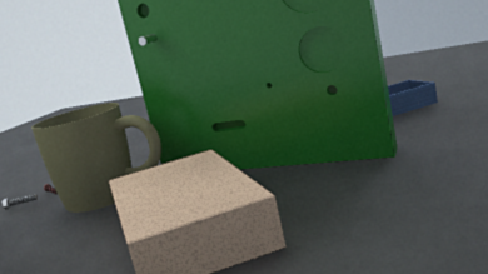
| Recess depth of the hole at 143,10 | 7 mm |
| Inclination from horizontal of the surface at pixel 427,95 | 90° |
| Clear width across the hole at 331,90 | 8 mm |
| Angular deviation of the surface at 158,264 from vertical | 0° |
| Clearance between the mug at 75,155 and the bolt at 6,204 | 41 mm |
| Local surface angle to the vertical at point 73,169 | 5° |
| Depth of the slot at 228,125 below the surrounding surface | 9 mm |
